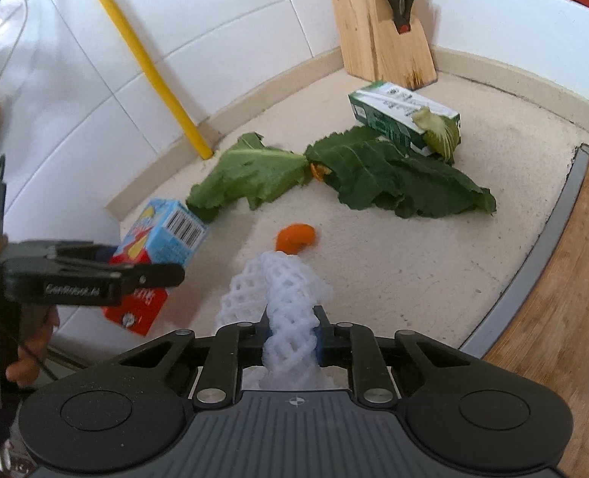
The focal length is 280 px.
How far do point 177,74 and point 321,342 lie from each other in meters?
0.429

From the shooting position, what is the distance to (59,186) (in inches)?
13.04

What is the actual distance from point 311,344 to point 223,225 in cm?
22.3

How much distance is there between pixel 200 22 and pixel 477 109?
1.339 feet

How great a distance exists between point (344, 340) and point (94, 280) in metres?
0.141

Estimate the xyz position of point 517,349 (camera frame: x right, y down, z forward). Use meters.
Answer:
(0.126, 0.062, 0.114)

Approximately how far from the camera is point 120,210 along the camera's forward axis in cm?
40.4

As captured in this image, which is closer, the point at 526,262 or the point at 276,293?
the point at 276,293

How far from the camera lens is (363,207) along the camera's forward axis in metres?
0.243

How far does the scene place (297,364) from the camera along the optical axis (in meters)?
0.093

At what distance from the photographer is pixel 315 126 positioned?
14.13 inches

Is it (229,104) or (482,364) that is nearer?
(482,364)

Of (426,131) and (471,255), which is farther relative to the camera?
(426,131)

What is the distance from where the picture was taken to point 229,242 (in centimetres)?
27.9

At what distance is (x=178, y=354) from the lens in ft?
0.235

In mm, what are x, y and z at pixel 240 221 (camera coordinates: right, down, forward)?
(-57, -19, 294)

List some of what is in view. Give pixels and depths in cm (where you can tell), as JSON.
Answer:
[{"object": "white foam net", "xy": [286, 294]}, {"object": "green box", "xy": [399, 112], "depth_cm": 25.1}, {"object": "knife block", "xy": [380, 41], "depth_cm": 29.9}]

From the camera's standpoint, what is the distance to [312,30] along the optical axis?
1.351 ft
